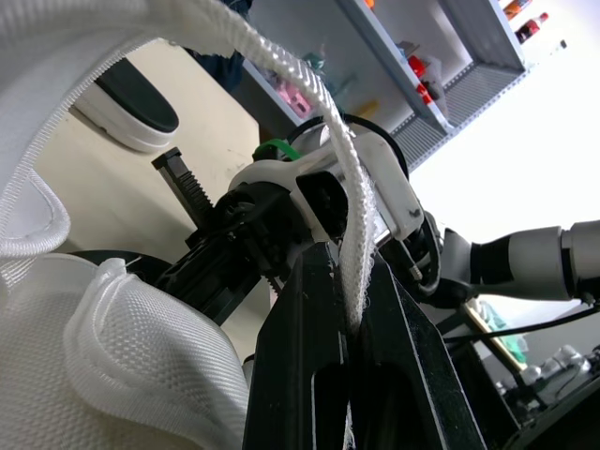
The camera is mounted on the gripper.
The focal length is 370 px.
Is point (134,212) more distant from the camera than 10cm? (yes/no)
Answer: yes
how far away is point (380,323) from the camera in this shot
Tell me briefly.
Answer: Measured from the camera, point (380,323) is 6.0cm away.
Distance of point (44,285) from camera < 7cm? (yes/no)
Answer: no
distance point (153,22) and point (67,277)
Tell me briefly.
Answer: The vector from point (153,22) to point (67,277) has a length of 8.3cm.
